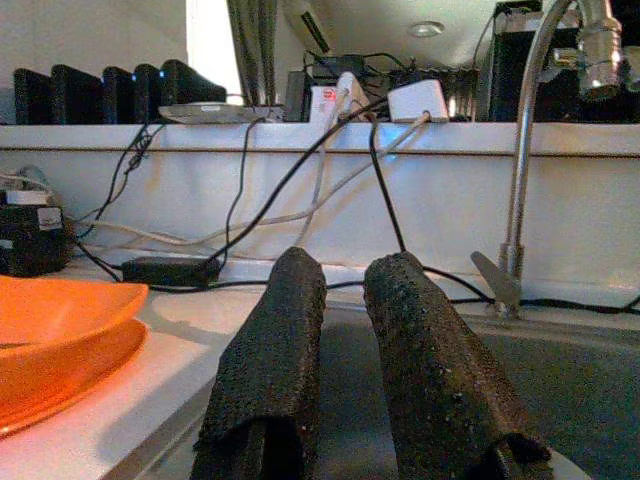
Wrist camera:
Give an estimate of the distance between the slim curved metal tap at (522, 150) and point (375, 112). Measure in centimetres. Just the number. 19.5
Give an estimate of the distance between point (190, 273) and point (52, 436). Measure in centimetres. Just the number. 33.9
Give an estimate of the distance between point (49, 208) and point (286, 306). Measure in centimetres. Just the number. 68.7
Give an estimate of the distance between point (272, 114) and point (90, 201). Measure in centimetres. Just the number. 34.0
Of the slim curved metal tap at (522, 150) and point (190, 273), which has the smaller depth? slim curved metal tap at (522, 150)
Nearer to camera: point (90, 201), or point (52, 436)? point (52, 436)
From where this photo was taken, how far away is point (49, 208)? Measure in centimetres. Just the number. 62.3
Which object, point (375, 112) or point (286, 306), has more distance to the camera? point (375, 112)
